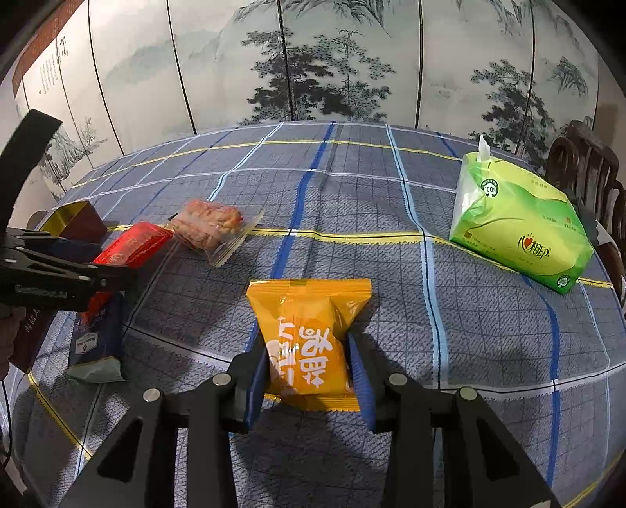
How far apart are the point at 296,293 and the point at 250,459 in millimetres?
88

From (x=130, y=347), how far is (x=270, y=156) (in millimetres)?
281

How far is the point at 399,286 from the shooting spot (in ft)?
0.482

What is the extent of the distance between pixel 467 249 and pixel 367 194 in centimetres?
10.7

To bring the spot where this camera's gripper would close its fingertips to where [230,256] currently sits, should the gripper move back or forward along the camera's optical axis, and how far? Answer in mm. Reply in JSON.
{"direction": "forward", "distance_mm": 48}

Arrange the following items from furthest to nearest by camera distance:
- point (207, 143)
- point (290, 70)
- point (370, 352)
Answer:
point (290, 70) > point (207, 143) > point (370, 352)

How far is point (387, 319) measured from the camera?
0.428 ft

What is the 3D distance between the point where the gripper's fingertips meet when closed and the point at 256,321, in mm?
34

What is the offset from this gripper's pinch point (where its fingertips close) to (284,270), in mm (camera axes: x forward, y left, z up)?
(34, 18, 37)

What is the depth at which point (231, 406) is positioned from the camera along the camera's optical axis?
6.5 cm

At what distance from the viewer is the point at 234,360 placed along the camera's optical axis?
0.276 ft

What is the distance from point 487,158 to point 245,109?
3.090ft

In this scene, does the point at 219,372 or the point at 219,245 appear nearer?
the point at 219,372

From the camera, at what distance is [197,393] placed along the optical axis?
64 mm

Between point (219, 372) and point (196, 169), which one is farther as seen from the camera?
point (196, 169)

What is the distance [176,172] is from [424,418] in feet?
1.320

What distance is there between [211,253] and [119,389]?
123mm

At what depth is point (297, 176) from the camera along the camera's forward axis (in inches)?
9.73

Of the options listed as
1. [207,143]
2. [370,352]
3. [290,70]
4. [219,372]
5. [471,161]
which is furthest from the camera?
[290,70]

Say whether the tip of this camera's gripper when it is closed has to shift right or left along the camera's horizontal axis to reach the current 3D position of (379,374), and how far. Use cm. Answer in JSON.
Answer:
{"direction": "right", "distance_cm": 2.4}

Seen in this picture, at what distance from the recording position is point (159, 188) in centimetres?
28.3

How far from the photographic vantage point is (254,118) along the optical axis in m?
0.814

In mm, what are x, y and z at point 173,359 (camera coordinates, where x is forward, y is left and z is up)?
(124, 83, -55)

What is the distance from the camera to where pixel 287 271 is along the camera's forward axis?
6.36 inches

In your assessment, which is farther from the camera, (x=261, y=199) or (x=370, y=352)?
(x=261, y=199)

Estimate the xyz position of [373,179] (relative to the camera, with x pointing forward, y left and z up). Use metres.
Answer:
(0.236, -0.069, 0.096)

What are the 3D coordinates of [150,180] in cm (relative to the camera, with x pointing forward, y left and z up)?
(31.3, 26.1, 14.8)
